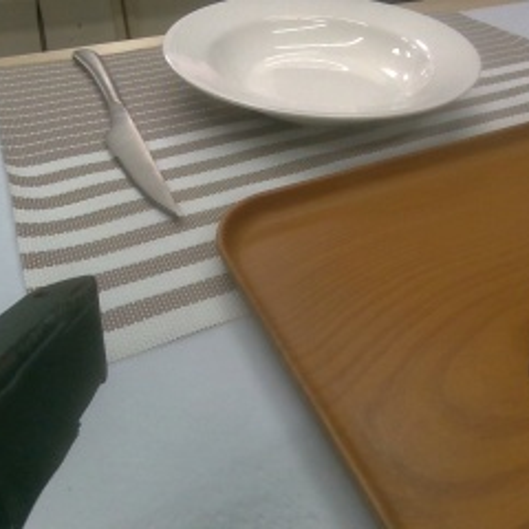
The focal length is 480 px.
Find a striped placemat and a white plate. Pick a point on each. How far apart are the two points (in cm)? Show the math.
Striped placemat: pixel (230, 153), depth ≈ 28.5 cm
White plate: pixel (320, 60), depth ≈ 36.8 cm
Gap across the image ≈ 11.0 cm
Depth gap = 36.8 - 28.5 = 8.3 cm
Distance = √(gap across the image² + depth gap²) = √(11.0² + 8.3²) = 13.8 cm
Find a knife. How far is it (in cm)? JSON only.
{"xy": [126, 146], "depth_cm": 27.9}
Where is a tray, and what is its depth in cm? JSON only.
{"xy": [393, 258], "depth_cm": 22.1}
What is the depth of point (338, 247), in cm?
22.5
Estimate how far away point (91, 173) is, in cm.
26.5
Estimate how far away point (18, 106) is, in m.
0.317
